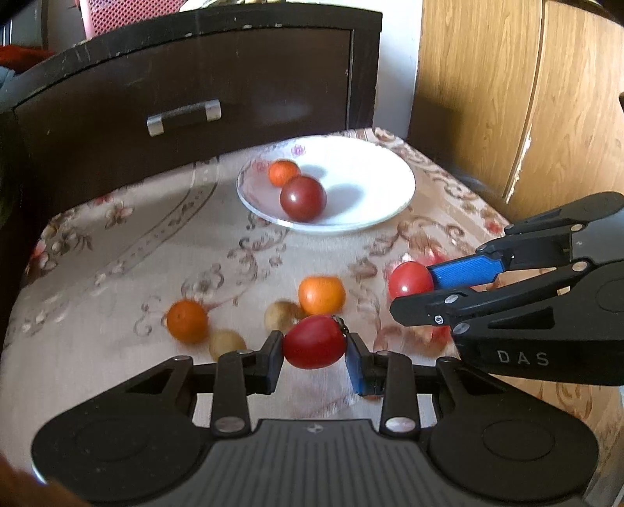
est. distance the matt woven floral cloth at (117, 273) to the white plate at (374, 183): 29 cm
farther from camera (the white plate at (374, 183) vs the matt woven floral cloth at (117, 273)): the white plate
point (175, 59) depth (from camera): 24 cm
